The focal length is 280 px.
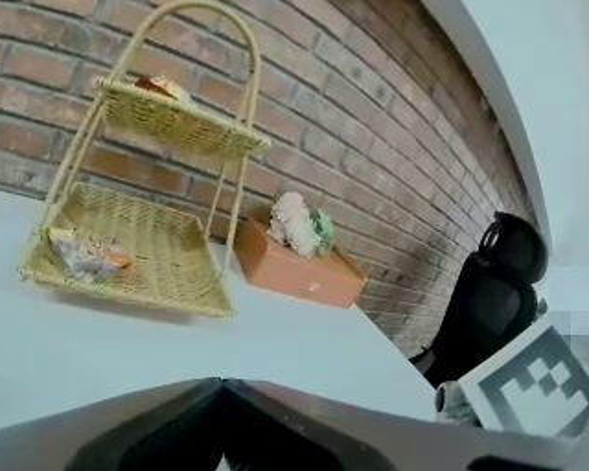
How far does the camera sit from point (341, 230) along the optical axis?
2.453 feet

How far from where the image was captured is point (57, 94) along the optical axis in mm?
299

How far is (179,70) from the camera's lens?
0.39 m

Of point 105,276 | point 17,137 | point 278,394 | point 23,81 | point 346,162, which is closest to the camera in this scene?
point 278,394

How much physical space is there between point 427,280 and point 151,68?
1.20 meters

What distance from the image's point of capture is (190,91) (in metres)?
0.41

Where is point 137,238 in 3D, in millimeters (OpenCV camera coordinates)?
(-231, 3, 367)

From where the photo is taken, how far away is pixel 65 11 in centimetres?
25.5

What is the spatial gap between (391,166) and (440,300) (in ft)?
3.00

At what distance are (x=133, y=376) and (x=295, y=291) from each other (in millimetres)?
347

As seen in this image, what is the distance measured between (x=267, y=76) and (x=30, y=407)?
0.56 metres

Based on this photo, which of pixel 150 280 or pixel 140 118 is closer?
pixel 140 118

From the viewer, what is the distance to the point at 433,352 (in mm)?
975

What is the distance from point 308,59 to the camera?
0.50 metres

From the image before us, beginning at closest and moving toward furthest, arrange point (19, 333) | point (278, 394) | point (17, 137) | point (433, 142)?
point (278, 394) → point (19, 333) → point (17, 137) → point (433, 142)

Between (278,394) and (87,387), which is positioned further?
(87,387)

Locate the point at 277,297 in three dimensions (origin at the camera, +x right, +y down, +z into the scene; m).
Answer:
(-0.028, 0.108, 0.484)

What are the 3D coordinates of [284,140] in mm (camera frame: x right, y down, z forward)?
(-15, -189, 549)

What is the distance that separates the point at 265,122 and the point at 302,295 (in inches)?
13.15

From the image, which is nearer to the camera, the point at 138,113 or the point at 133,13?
the point at 138,113

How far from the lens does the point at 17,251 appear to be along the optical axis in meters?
0.23

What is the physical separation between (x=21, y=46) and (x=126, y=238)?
1.145ft

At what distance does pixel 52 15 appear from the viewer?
246 mm
